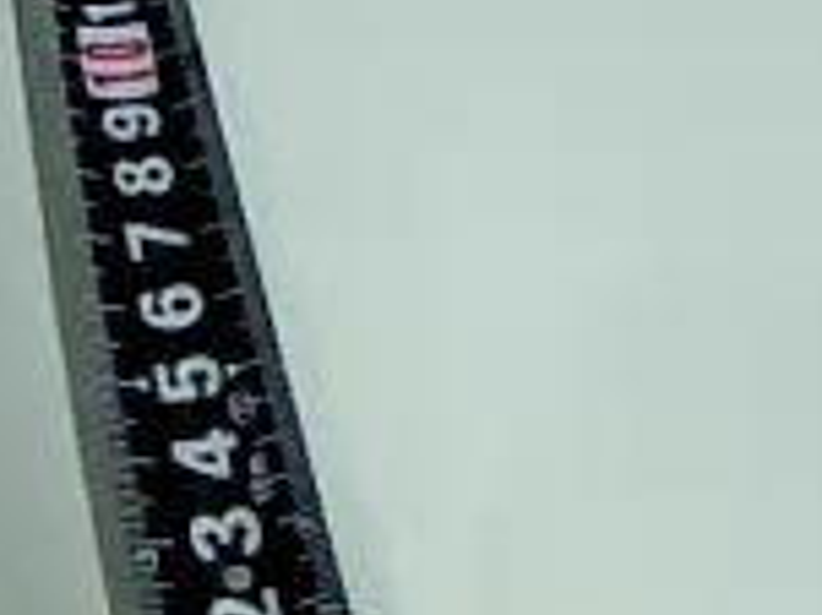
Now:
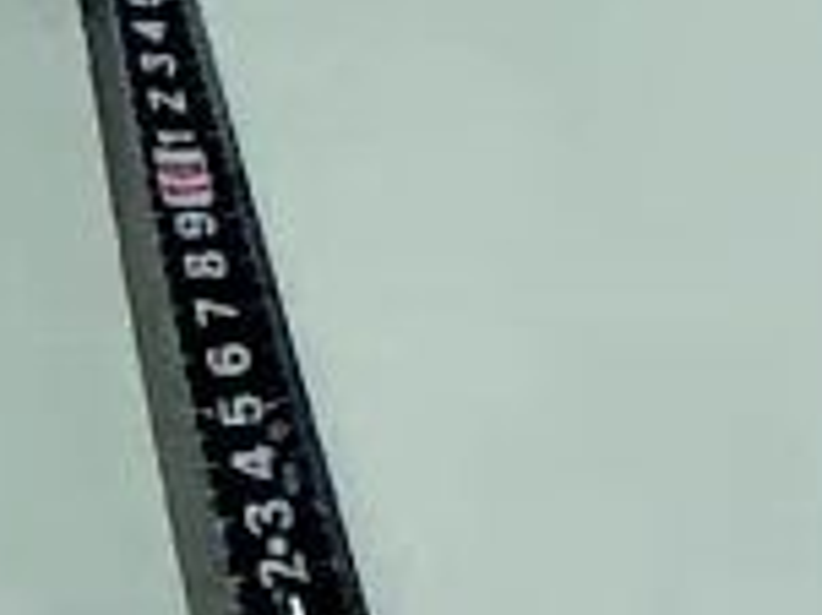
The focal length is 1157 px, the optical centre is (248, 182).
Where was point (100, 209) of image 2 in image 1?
[13, 115]
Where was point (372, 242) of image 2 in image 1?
[380, 149]
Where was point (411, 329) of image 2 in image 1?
[433, 264]
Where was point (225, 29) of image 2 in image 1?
out of view
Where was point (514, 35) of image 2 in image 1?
out of view
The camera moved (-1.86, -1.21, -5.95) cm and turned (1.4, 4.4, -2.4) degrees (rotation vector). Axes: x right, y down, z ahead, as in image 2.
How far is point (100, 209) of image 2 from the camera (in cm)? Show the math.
Match in image 1: (13, 115)
Lens distortion: small
Corrected for the turn = (13, 115) rotated by (-1.4, -4.4, 2.4) degrees = (-78, 131)
Shift in x = -78 - 100 = -178 px
Pixels from centre = -78 - 248 = -326 px
Depth = (focal length * move right - pixels from centre * move ahead) / shift = (1157 * (-1.86) - (-326) * (-5.95)) / (-178) = (-2152.02 - 1939.7) / (-178) = -4091.72 / (-178) = 23.0 cm
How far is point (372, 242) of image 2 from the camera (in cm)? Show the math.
Match in image 1: (380, 149)
Lens distortion: small
Corrected for the turn = (380, 149) rotated by (-1.4, -4.4, 2.4) degrees = (291, 181)
Shift in x = 291 - 372 = -81 px
Pixels from centre = 291 - 248 = 43 px
Depth = (focal length * move right - pixels from centre * move ahead) / shift = (1157 * (-1.86) - 43 * (-5.95)) / (-81) = (-2152.02 - (-255.85)) / (-81) = -1896.17 / (-81) = 23.4 cm
